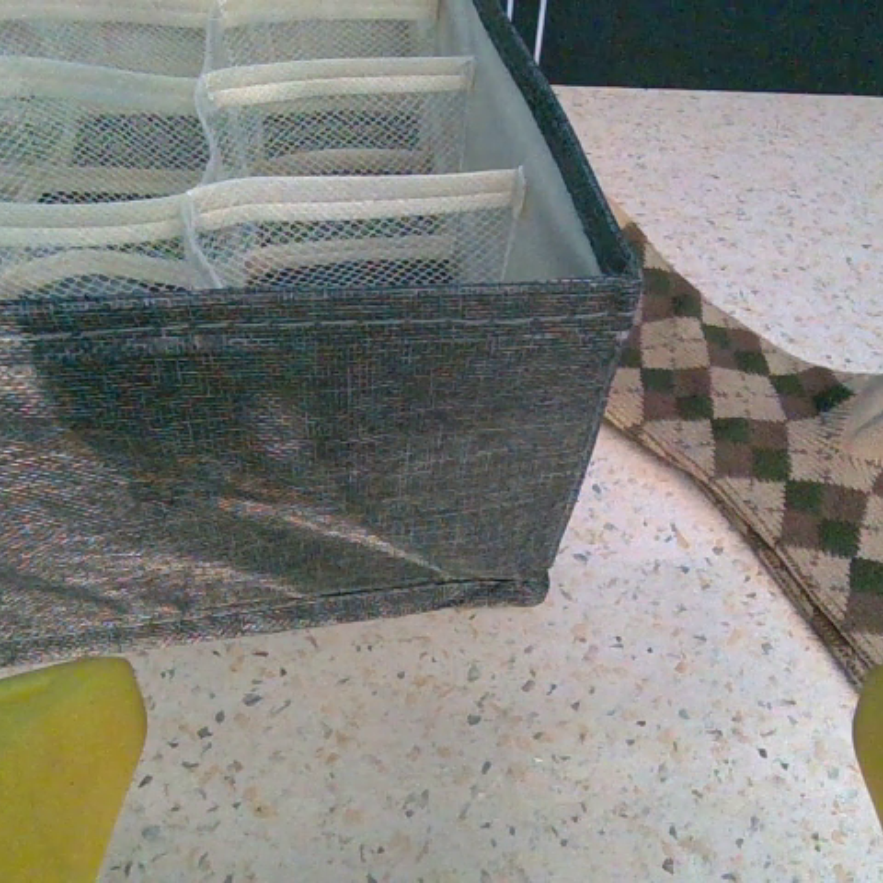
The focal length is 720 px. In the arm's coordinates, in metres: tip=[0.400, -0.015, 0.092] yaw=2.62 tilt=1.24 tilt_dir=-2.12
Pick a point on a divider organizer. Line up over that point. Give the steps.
Divider organizer: pixel (258, 418)
Spot straight below the gripper: (457, 861)
Offset right in the image ~ -0.042 m
Offset up in the image ~ 0.049 m
Image right, in the arm's axes = (cos(yaw), sin(yaw)) = (cos(2.62), sin(2.62)) = (-0.867, 0.498)
Image up, in the arm's axes = (-sin(yaw), cos(yaw)) = (-0.498, -0.867)
Move = offset right * image right + offset up * image up = -0.042 * (-0.867, 0.498) + 0.049 * (-0.498, -0.867) = (0.012, -0.063) m
Target = tip + move = (0.400, -0.015) + (0.012, -0.063) = (0.412, -0.078) m
Length of the move = sqrt(0.012**2 + (-0.063)**2) = 0.064 m
Already lined up (within 0.02 m)? 0.064 >= 0.02, so no
